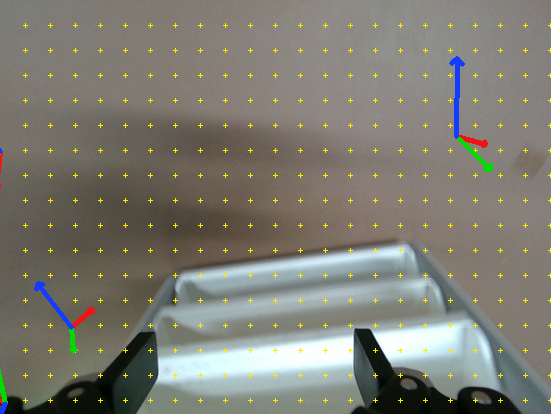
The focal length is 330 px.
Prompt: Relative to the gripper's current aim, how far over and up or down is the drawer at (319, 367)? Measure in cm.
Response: 4.0cm to the right and 5.6cm down

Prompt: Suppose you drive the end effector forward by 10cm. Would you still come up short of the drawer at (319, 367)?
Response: no

